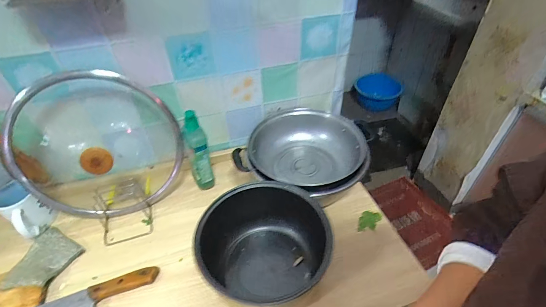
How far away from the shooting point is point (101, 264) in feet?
1.89

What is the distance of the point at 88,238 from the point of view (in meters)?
0.62

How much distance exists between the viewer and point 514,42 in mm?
1105

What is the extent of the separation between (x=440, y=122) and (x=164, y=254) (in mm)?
1319

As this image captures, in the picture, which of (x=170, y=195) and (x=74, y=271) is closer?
(x=74, y=271)

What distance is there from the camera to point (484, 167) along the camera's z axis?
123.1 centimetres

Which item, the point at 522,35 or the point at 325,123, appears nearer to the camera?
the point at 325,123

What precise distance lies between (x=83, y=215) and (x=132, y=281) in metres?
0.23

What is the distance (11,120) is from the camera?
56.0 cm

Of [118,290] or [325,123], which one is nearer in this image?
[118,290]

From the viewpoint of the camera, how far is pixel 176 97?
650 millimetres

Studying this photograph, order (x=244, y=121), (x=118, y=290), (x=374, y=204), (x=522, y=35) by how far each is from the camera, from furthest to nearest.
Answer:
(x=522, y=35) > (x=244, y=121) > (x=374, y=204) > (x=118, y=290)

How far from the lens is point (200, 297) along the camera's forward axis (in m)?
0.53

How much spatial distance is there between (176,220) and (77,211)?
0.21 m

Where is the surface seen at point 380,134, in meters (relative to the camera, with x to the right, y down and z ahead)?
(0.737, -0.132, 1.959)

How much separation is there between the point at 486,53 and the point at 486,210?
112.4cm

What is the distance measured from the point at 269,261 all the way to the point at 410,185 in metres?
1.29

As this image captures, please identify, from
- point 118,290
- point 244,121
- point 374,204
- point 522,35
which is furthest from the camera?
point 522,35

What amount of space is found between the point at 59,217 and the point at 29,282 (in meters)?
0.17

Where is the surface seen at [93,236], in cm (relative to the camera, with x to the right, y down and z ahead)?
(-39.2, 18.1, 62.3)

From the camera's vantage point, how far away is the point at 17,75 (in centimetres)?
53.3

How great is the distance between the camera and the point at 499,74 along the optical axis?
1.17 meters

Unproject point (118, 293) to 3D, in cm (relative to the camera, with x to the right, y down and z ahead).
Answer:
(-28.1, 25.4, 51.7)
